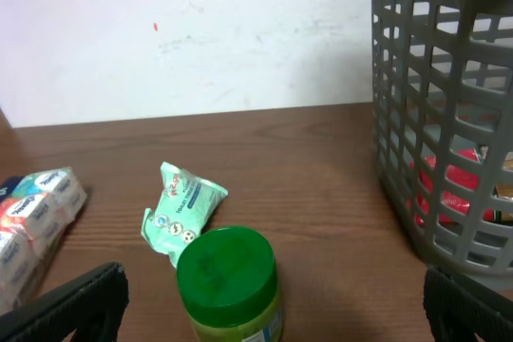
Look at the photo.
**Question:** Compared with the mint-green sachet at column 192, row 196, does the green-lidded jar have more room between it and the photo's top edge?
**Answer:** Yes

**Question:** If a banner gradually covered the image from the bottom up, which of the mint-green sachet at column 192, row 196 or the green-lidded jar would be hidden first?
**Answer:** The green-lidded jar

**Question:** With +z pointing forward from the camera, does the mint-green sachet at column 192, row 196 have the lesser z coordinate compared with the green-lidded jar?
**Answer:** No

